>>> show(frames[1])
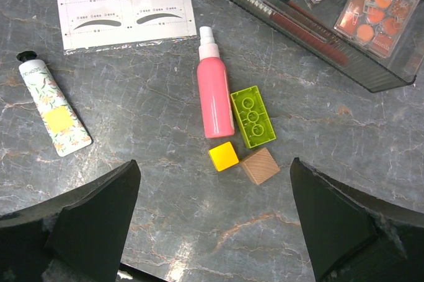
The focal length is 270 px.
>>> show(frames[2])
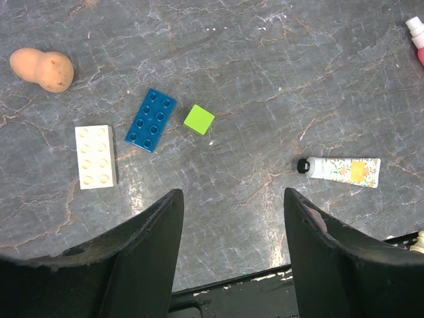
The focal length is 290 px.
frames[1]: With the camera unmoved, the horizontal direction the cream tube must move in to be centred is right.
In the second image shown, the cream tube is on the right.
